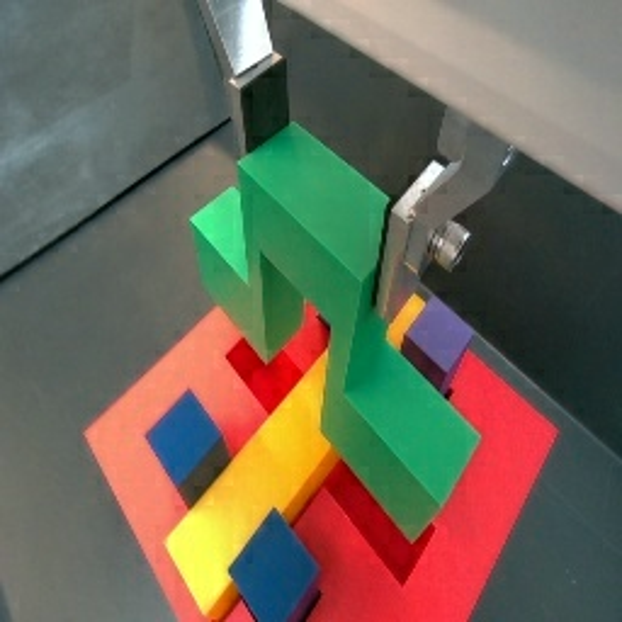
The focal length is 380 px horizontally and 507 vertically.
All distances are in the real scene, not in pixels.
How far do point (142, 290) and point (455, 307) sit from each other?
1.017 ft

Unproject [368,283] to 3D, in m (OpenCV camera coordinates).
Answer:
(0.021, -0.007, 0.126)

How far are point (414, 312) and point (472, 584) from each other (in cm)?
12.8

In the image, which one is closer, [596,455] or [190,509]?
[190,509]

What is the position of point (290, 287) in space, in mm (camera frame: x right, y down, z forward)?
(-7, -9, 202)

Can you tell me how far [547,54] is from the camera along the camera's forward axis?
0.056 metres

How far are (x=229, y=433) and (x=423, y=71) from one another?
0.222 metres

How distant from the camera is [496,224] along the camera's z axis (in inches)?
12.14

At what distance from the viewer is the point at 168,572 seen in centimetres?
21.9

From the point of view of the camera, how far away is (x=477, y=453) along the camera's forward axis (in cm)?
24.8

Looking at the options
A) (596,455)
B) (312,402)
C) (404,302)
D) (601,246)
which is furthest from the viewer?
(596,455)

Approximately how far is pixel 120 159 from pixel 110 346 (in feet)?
0.601

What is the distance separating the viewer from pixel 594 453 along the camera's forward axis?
0.303m

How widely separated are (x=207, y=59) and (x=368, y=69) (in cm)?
24.7

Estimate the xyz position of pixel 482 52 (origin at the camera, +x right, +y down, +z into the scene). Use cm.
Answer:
(3.0, -3.2, 6.2)

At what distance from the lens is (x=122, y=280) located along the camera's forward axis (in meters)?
0.387

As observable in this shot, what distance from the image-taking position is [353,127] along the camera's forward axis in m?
0.385

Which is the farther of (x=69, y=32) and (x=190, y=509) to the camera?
(x=69, y=32)

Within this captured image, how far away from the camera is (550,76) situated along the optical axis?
0.057 m

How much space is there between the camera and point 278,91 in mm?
149

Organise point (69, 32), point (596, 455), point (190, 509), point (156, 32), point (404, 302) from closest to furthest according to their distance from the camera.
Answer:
1. point (404, 302)
2. point (190, 509)
3. point (596, 455)
4. point (69, 32)
5. point (156, 32)

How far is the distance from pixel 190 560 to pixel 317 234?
14.8 centimetres
